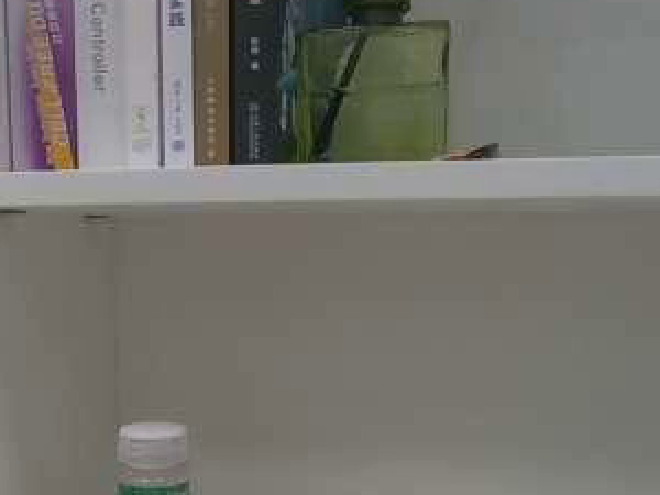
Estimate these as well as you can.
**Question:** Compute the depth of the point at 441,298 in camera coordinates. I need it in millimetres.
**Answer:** 664 millimetres

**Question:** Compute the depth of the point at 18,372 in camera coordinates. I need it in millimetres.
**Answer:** 510 millimetres

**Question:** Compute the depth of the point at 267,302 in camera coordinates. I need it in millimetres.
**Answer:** 676 millimetres

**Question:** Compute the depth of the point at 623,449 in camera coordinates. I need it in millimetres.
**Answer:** 652 millimetres

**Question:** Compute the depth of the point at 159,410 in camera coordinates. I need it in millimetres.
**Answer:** 685 millimetres

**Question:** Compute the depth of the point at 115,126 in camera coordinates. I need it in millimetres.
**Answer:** 500 millimetres

